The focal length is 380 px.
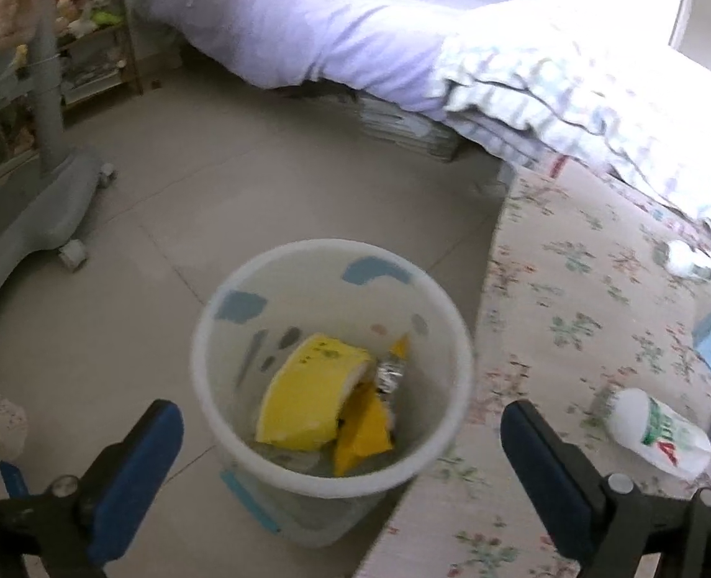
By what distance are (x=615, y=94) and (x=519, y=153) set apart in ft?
0.63

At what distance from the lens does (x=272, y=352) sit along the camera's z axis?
36.8 centimetres

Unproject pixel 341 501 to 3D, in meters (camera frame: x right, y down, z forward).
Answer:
(-0.013, 0.208, 0.333)

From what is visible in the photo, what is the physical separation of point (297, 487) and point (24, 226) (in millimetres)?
793

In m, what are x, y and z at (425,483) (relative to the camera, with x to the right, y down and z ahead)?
(0.042, 0.113, 0.199)

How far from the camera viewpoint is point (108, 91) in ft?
3.81

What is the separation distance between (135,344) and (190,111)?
0.85 meters

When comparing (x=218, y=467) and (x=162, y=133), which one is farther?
(x=162, y=133)

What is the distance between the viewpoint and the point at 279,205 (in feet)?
2.57

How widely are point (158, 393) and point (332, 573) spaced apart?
360mm

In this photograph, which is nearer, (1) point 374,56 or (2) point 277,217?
(1) point 374,56

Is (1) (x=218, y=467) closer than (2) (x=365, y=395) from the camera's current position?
No

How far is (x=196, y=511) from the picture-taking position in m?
0.41

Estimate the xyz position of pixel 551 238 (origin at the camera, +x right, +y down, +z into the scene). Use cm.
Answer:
(17.8, -4.6, 31.2)

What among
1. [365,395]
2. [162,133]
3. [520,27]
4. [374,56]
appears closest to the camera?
[365,395]

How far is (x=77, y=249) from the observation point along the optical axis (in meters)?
0.62

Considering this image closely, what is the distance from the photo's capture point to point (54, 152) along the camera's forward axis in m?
0.63

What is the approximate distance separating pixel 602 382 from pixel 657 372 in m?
0.07

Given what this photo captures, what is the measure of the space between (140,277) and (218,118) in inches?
24.45

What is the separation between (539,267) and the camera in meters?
0.29

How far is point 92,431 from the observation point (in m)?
0.45

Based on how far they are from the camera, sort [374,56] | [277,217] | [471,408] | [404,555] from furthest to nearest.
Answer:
1. [277,217]
2. [374,56]
3. [471,408]
4. [404,555]

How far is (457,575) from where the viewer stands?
150 mm
